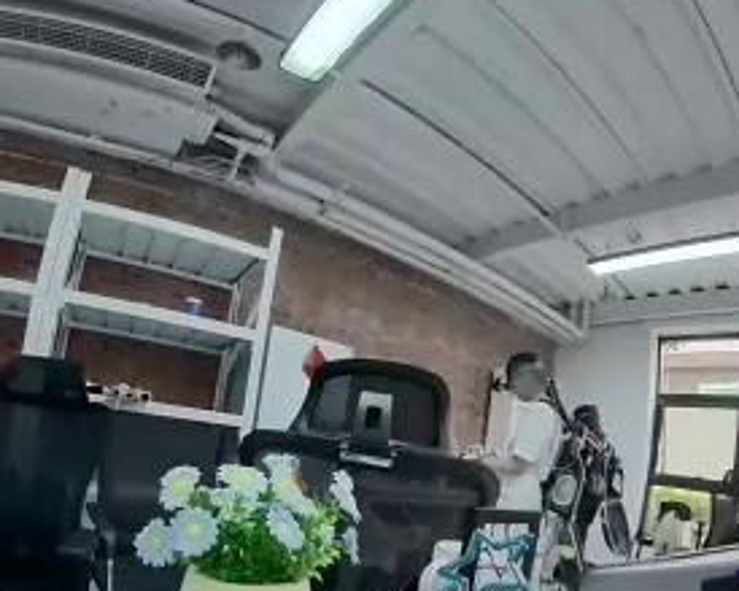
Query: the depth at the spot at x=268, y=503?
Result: Around 0.28 m
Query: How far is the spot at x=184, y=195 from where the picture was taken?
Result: Around 2.53 m
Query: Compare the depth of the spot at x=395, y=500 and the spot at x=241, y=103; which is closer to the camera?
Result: The spot at x=395, y=500
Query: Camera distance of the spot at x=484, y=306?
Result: Around 4.10 m
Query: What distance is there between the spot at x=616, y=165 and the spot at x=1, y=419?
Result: Around 3.38 m
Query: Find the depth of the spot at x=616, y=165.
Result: Around 2.57 m
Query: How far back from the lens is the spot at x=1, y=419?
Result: Around 0.94 m
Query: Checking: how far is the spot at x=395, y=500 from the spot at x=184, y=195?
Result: Around 2.44 m
